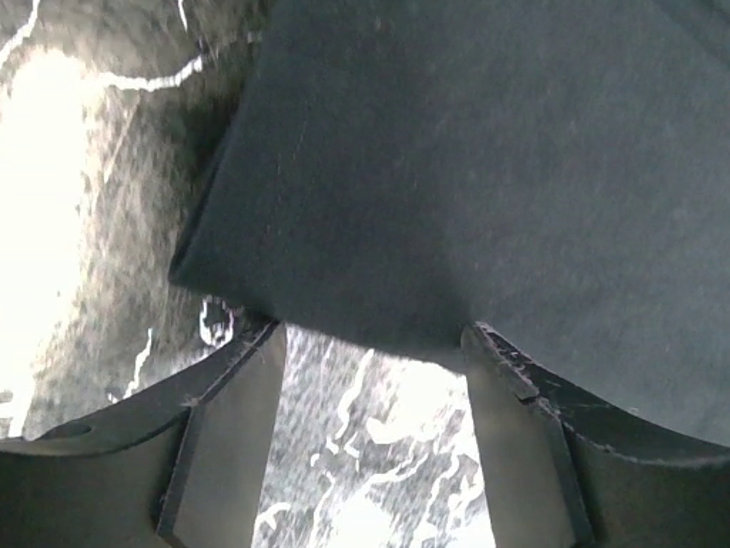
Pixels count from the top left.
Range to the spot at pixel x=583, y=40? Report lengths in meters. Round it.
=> approx. 0.14 meters
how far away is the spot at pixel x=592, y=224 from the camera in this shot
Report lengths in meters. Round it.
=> approx. 0.16 meters
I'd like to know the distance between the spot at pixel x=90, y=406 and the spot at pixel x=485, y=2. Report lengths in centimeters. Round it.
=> approx. 14 centimeters
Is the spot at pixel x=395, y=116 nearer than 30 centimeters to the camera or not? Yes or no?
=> yes
